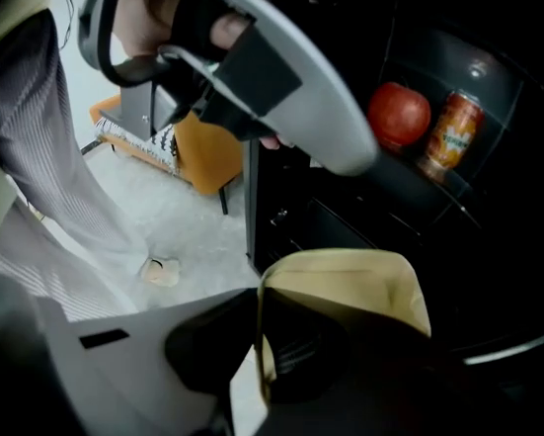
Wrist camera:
Compute the depth of the small scrap at (158, 270) in camera coordinates. Answer in cm. -> 38.8 cm
Depth reading at the spot at pixel (183, 107) in cm? -> 6.2 cm
how far away is the spot at pixel (183, 234) from the camera in this shot
Answer in cm. -> 52.7 cm
Which of these is closer to the viewer: the spot at pixel (226, 247) or the spot at pixel (200, 187)? -> The spot at pixel (200, 187)
At what distance from the camera does the spot at pixel (190, 232) appear in cm? -> 53.5 cm
distance from camera to the spot at pixel (161, 200) in cm? -> 62.4 cm
is the camera less than 20 cm away from the spot at pixel (139, 147)
Return a boolean. -> False
How far apart are the spot at pixel (190, 232) and the spot at pixel (183, 107) in real space, point to point in cm? -> 56.0 cm
